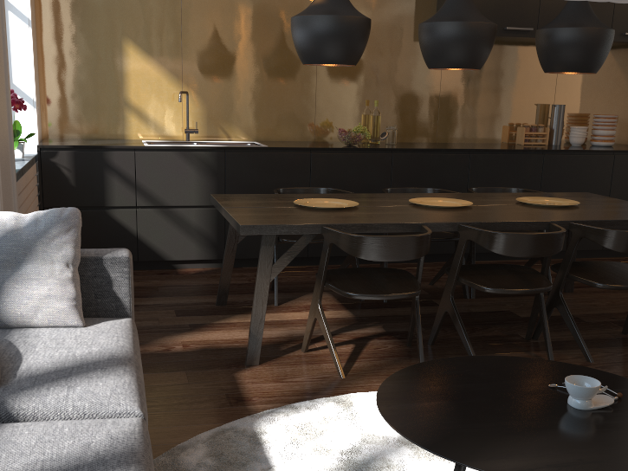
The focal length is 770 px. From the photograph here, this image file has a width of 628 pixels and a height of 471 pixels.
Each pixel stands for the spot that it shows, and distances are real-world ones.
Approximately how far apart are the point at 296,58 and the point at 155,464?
4.24 meters

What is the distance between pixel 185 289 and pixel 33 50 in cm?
195

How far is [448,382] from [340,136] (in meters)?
3.88

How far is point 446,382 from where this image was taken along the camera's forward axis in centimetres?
219

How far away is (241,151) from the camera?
5529mm

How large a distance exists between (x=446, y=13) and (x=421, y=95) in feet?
8.05

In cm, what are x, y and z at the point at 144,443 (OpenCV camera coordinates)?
(-43, 53, 190)

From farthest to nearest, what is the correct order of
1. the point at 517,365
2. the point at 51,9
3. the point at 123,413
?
the point at 51,9 > the point at 517,365 > the point at 123,413

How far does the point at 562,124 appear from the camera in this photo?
671 centimetres

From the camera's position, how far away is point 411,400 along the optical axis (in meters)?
2.04

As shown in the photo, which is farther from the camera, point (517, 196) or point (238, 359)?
point (517, 196)

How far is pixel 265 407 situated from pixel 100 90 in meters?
3.57

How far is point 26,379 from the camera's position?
2184 millimetres

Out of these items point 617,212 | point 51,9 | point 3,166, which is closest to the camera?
point 3,166

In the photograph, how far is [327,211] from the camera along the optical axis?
3.98m

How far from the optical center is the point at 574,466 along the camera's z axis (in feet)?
5.57

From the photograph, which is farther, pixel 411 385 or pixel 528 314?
pixel 528 314

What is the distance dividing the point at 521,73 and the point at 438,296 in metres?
2.63

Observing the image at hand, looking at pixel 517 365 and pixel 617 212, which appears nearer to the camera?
pixel 517 365

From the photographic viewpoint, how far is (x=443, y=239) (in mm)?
4811

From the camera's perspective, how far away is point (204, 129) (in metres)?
6.11

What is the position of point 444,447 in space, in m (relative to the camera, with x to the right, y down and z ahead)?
(0.31, 0.49, 1.77)

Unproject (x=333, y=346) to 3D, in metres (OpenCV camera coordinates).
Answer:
(0.09, 0.52, 3.57)
